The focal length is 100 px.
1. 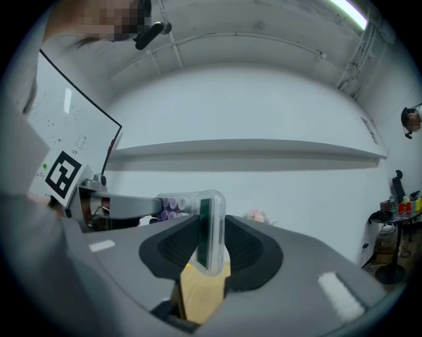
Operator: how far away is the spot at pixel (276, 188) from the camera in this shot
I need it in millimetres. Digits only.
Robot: 597
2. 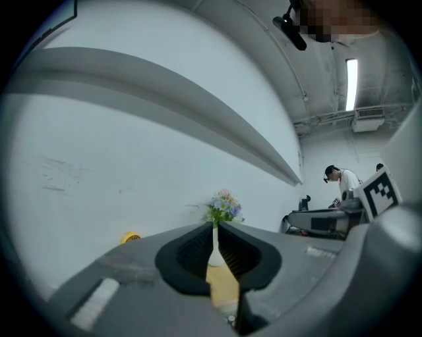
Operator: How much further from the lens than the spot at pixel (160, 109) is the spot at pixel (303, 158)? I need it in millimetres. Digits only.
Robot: 2096
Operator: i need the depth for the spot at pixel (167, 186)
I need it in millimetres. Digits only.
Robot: 400
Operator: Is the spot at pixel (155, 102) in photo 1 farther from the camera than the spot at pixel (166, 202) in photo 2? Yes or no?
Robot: Yes.
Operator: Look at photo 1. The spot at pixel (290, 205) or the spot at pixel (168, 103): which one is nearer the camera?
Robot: spot at pixel (290, 205)
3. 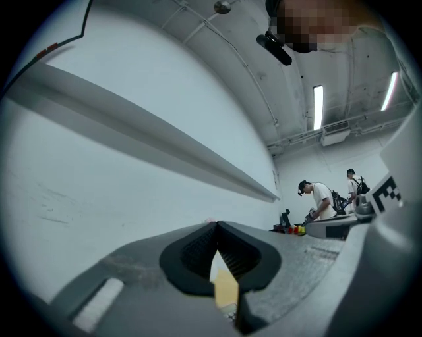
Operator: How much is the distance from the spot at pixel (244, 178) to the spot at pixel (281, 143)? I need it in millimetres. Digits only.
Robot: 2481
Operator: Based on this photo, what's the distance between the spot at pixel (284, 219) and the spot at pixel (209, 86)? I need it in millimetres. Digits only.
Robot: 3411
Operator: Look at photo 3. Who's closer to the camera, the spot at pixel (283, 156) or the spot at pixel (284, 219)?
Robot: spot at pixel (284, 219)
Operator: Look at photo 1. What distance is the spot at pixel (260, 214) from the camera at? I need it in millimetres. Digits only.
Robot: 414
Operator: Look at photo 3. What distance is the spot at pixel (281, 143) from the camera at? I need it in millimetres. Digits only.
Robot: 2601
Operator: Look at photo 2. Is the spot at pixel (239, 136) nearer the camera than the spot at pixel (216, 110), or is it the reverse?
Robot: spot at pixel (216, 110)
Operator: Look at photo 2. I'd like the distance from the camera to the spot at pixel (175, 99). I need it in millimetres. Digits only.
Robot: 412
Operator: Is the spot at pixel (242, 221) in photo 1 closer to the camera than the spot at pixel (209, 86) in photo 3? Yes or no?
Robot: Yes.
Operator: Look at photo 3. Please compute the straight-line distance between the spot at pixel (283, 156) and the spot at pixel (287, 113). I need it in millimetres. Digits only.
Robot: 1718
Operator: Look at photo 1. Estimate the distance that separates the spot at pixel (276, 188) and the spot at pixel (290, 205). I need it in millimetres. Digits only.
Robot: 158
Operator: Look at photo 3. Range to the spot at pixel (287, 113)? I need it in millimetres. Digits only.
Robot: 1960
